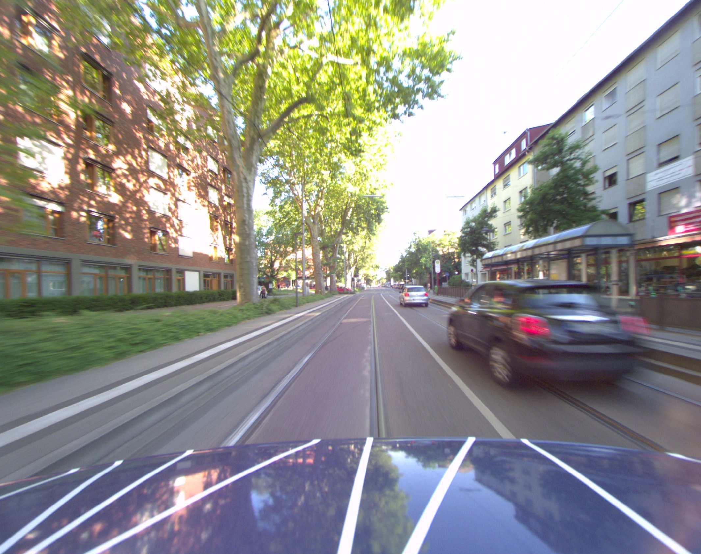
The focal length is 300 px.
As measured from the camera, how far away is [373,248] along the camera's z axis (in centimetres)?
7126

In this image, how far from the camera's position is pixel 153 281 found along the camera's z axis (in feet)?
78.3

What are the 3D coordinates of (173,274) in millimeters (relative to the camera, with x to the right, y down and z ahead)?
(-14466, -112, 25840)

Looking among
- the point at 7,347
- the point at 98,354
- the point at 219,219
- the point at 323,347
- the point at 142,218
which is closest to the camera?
the point at 7,347

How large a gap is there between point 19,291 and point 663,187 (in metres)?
33.7

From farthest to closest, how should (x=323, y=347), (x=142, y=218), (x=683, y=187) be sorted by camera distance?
(x=142, y=218), (x=683, y=187), (x=323, y=347)

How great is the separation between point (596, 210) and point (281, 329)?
1914cm

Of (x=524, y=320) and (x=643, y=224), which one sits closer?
(x=524, y=320)

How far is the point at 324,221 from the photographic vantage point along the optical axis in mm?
50889

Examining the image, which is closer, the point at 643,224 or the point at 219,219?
the point at 643,224

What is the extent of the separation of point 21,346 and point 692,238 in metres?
22.5

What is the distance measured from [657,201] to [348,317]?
18761 mm

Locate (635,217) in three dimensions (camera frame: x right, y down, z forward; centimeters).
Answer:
(1825, -380, 1807)

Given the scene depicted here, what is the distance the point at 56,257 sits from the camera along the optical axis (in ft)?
55.0

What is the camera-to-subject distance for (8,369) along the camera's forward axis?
4249mm

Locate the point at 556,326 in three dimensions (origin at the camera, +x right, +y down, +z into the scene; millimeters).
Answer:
(2325, 560, 3203)

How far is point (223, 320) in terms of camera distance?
32.9ft

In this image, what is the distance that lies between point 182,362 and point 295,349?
2.77 m

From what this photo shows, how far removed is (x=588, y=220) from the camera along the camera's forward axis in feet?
54.3

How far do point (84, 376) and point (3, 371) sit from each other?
3.04 feet

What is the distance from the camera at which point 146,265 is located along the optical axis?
907 inches

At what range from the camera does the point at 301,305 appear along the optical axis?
19607 millimetres

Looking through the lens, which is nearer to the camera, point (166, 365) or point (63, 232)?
point (166, 365)
